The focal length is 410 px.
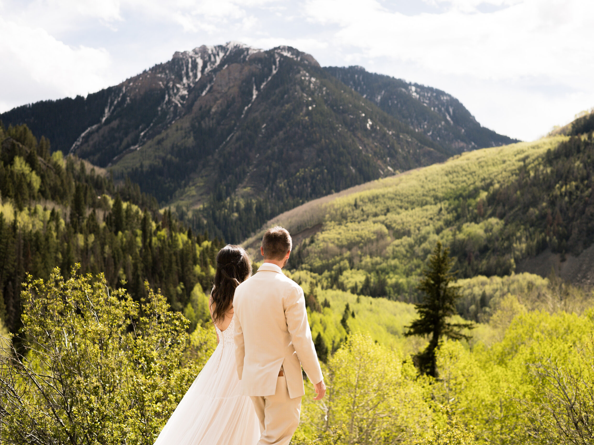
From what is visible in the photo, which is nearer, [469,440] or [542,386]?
[469,440]

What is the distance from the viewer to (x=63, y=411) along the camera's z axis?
1361 cm

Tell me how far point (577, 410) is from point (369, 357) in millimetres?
12137

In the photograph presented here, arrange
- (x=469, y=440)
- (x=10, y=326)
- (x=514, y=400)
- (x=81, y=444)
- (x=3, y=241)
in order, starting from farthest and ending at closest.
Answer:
(x=3, y=241) > (x=10, y=326) > (x=514, y=400) > (x=469, y=440) > (x=81, y=444)

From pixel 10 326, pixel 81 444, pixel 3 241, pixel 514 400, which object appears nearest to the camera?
pixel 81 444

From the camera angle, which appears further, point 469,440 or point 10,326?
point 10,326

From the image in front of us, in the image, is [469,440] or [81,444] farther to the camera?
[469,440]

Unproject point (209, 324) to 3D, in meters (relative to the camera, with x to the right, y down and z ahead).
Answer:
(-1.80, 2.12, 8.63)

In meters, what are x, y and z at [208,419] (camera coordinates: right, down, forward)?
(-1.49, 3.37, 7.08)

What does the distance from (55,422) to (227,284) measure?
31.3ft

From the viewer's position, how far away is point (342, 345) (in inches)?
1206

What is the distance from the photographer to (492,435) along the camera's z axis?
27664mm

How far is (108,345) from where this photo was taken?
43.0 ft

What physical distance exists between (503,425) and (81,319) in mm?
27550

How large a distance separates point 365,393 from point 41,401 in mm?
18304

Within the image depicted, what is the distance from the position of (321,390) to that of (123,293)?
10.2m

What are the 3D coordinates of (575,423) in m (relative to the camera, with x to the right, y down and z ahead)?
(11.44, 8.27, 16.56)

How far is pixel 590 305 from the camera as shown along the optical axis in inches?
2777

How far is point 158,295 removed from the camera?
14.3 meters

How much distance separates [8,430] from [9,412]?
1.71ft

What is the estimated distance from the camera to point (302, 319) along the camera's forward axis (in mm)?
5629

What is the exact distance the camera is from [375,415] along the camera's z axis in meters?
25.2

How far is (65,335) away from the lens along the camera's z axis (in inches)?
519
